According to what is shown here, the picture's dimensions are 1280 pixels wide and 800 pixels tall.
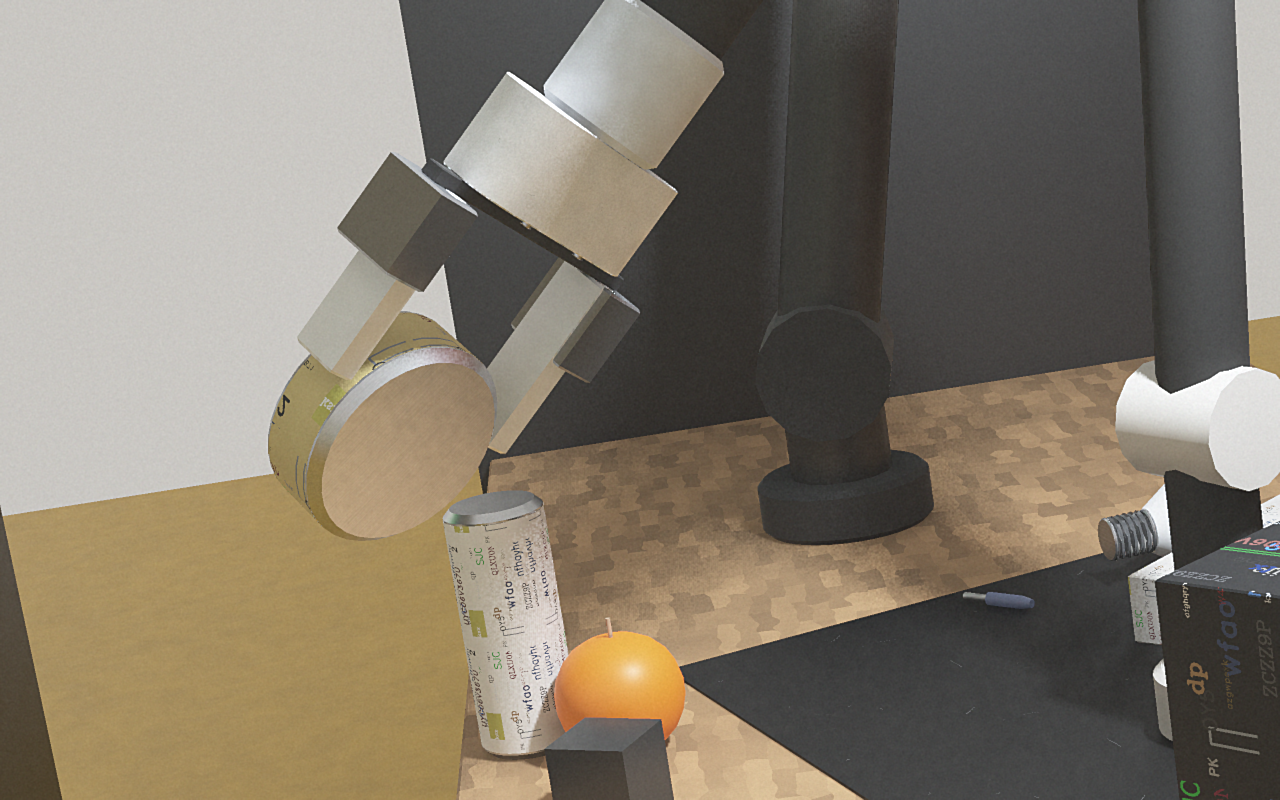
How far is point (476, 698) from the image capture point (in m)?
1.323

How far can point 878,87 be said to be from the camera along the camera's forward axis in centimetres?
159.0

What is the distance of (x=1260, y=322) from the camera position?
5767mm

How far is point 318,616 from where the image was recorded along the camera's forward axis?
14.925ft

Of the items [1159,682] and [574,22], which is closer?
[1159,682]

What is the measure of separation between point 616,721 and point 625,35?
1.409 feet

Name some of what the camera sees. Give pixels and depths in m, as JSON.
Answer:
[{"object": "can", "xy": [384, 432], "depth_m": 0.922}]

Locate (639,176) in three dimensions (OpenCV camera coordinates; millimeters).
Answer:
(0, -83, 934)

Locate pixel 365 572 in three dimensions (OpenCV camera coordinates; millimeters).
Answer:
(-523, 329, 4802)

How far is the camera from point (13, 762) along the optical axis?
102.03 inches

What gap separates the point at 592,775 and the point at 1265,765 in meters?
0.378

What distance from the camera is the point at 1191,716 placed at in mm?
932

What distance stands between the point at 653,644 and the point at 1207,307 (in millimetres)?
336

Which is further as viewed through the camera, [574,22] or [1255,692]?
[574,22]

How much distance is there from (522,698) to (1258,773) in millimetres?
485

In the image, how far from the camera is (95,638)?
463.4cm

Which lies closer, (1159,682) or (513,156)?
(513,156)

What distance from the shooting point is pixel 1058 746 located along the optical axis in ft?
3.987
